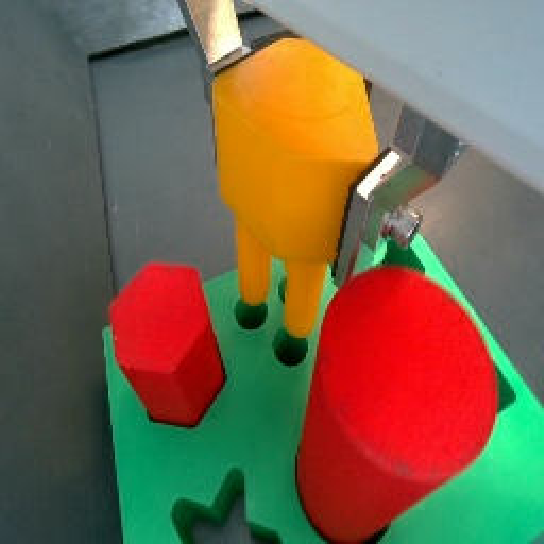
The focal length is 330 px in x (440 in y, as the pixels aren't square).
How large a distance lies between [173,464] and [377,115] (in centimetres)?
36.9

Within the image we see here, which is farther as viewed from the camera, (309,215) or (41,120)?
(41,120)

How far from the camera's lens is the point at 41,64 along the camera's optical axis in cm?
36.5

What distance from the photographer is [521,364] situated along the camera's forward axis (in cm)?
25.4

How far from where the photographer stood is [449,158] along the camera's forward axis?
0.090 m

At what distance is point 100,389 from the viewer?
22.7 centimetres

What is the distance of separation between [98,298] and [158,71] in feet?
0.981

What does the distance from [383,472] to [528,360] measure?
245mm

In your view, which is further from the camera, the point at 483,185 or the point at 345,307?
the point at 483,185

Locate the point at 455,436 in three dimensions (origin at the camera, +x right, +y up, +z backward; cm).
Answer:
(4.9, -3.2, -8.5)

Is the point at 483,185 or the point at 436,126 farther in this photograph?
the point at 483,185

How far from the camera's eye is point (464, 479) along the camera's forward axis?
0.172 m

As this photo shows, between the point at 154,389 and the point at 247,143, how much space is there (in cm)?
10.0

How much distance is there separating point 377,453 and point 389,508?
0.029m

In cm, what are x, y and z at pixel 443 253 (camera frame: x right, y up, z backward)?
(16.4, 1.4, -30.6)

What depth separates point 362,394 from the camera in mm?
90

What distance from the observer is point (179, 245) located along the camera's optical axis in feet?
1.028

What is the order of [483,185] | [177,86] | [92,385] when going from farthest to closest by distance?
[177,86], [483,185], [92,385]

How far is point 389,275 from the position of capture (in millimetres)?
108

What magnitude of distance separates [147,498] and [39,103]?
0.315 meters

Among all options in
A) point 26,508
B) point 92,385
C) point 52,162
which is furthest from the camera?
point 52,162

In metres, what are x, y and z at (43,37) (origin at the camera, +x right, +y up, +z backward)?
(-0.267, 0.214, -0.397)

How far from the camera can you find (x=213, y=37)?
0.445 ft
